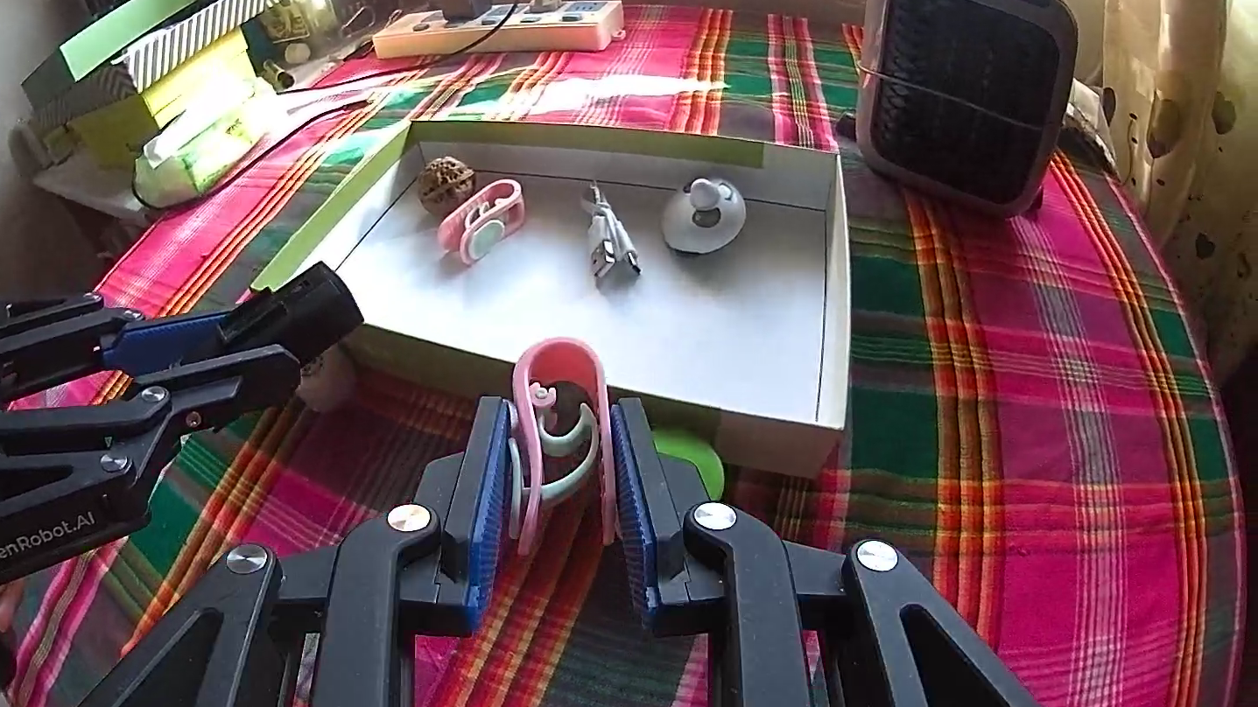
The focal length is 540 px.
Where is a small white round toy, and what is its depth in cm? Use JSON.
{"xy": [706, 215], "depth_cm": 22.8}
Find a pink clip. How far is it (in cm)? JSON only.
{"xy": [492, 215], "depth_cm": 25.6}
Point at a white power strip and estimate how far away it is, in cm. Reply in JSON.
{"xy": [584, 25], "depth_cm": 42.2}
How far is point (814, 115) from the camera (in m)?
0.319
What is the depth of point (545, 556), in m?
0.157
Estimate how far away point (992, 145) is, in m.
0.194
